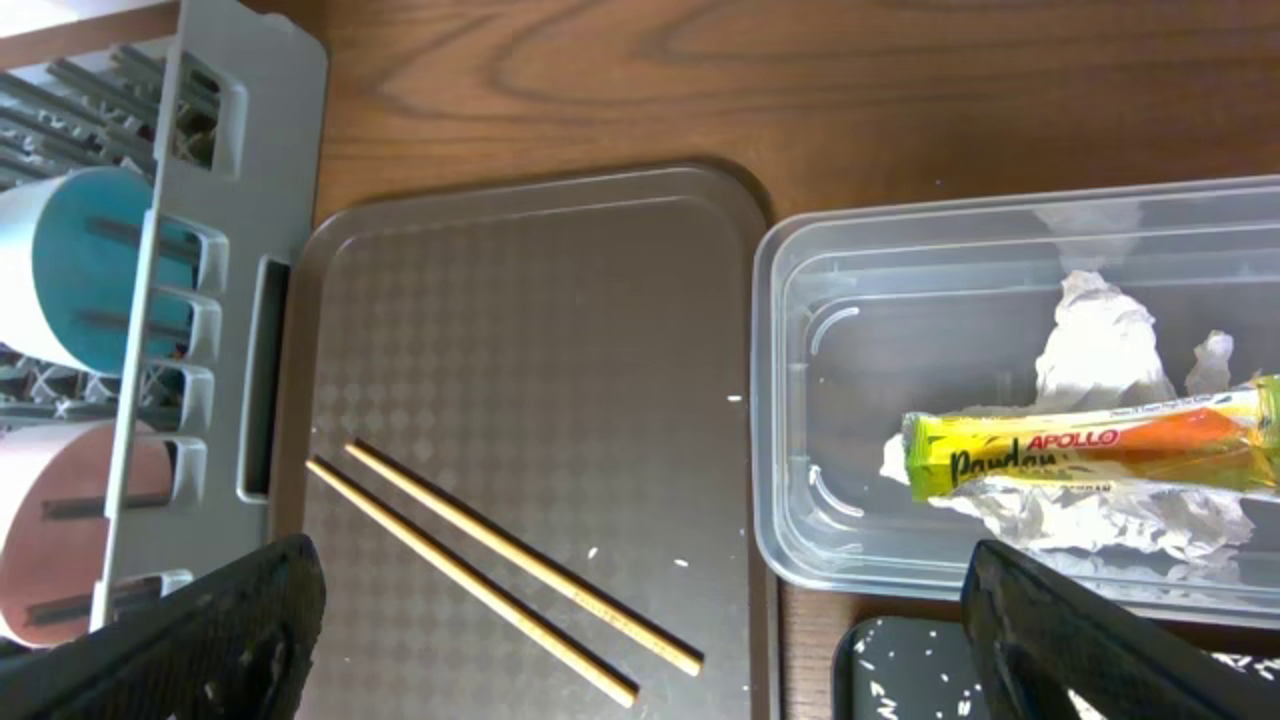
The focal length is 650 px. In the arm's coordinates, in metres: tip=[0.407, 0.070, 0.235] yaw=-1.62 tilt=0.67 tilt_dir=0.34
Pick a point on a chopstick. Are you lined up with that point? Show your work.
Chopstick: at (571, 589)
Spot straight below the gripper: (773, 514)
Gap right in the image ~ -0.107 m
Gap up in the image ~ -0.041 m
Image right, in the arm's axes = (cos(yaw), sin(yaw)) = (cos(-1.62), sin(-1.62)) = (-0.049, -0.999)
Image up, in the arm's axes = (-sin(yaw), cos(yaw)) = (0.999, -0.049)
Move = gap right * image right + gap up * image up = -0.107 * (-0.049, -0.999) + (-0.041) * (0.999, -0.049) = (-0.036, 0.109) m
New position = tip + move = (0.407, 0.070) + (-0.036, 0.109) = (0.371, 0.179) m
Length of the move = sqrt((-0.036)**2 + 0.109**2) = 0.115 m
Lined up (within 0.02 m)? 0.115 >= 0.02, so no
